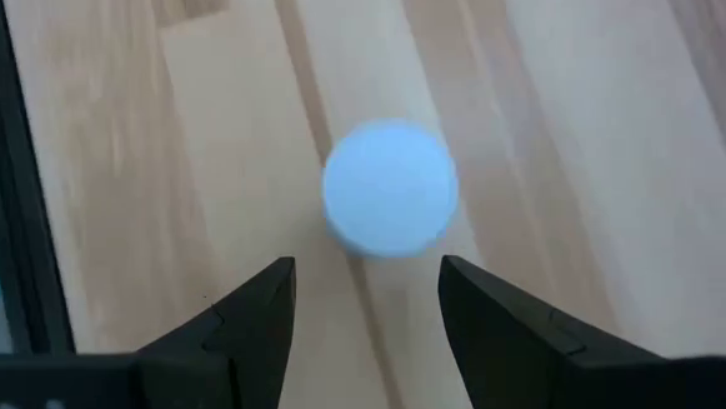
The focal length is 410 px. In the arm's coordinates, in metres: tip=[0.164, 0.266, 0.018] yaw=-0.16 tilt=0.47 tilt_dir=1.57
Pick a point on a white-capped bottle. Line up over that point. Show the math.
White-capped bottle: at (389, 189)
Spot straight below the gripper: (369, 268)
Error right in the picture ≈ 0.003 m
Error up in the picture ≈ 0.018 m
Picture right, in the arm's axes = (cos(yaw), sin(yaw)) = (cos(-0.16), sin(-0.16)) = (0.987, -0.159)
Picture up, in the arm's axes = (-sin(yaw), cos(yaw)) = (0.159, 0.987)
Move = error right × picture right + error up × picture up = 0.003 × (0.987, -0.159) + 0.018 × (0.159, 0.987) = (0.006, 0.017) m
Target = tip + move = (0.164, 0.266) + (0.006, 0.017) = (0.170, 0.283) m
Length of the move = √(0.006² + 0.017²) = 0.018 m
Lined up to begin with (within 0.02 m)? 0.018 < 0.02, so yes
